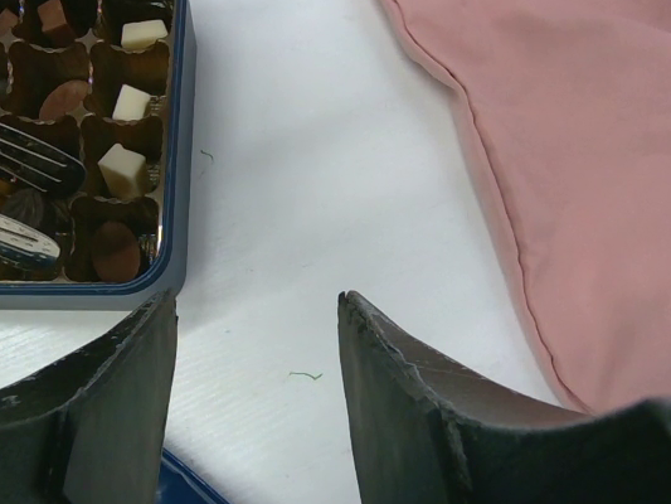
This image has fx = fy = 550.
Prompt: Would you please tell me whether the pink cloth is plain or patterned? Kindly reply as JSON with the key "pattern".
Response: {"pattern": "plain"}

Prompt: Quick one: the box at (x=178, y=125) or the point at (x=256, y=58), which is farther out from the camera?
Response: point at (x=256, y=58)

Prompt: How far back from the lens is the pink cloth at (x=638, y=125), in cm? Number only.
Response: 31.8

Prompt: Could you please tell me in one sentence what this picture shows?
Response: A dark two-fingered gripper is over a white surface, with a blue-rimmed box of chocolate-like pieces on the left and a pink cloth on the right.

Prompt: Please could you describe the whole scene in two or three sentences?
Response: The view looks down at a white surface, with two dark gripper fingers reaching in from the bottom. At the upper left is a blue-rimmed box divided into compartments that hold brown and cream pieces resembling chocolates, with the ends of a metallic, slotted tool over it. A pink cloth lies on the right, part of another blue object shows at the bottom left, and a couple of small green threads are on the surface.

